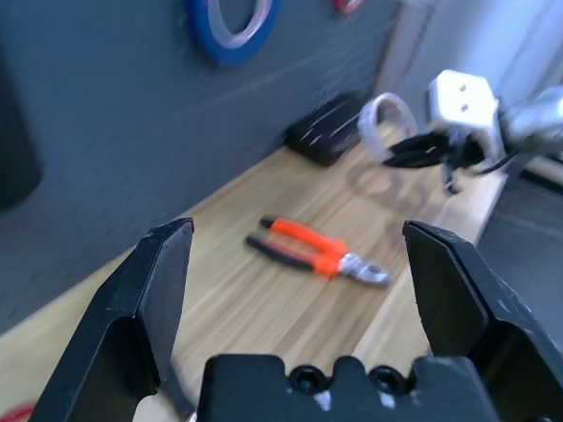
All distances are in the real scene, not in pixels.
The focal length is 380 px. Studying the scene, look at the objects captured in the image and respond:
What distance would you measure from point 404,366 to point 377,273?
0.307 feet

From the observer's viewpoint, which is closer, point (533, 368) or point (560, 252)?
point (533, 368)

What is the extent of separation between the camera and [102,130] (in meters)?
0.29

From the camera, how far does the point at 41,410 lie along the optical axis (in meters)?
0.06

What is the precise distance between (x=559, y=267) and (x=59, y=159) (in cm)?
158.4

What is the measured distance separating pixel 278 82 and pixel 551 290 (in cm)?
126.8

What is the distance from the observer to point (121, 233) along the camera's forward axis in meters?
0.36

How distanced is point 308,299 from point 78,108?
0.851ft

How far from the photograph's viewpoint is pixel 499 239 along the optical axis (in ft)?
4.63

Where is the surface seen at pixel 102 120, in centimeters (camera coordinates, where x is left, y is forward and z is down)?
(13.7, 28.5, -7.0)

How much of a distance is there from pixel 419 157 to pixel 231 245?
0.776 ft

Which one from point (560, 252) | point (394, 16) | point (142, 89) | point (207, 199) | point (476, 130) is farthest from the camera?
point (560, 252)

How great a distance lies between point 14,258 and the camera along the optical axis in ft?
0.92

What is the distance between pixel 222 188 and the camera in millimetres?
474

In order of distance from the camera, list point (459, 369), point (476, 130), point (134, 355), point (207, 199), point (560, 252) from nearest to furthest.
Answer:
point (459, 369) → point (134, 355) → point (476, 130) → point (207, 199) → point (560, 252)

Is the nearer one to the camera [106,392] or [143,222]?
[106,392]

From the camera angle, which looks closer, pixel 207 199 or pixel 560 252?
pixel 207 199

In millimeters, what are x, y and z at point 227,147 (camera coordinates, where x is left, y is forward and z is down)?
(65, 444, -75)

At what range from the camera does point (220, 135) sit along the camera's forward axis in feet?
1.38

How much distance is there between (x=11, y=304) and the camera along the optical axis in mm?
297

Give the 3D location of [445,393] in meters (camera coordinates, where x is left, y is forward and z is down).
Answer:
(-0.025, 0.057, 0.028)

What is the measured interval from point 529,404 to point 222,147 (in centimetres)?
39.7

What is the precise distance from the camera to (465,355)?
0.278 ft
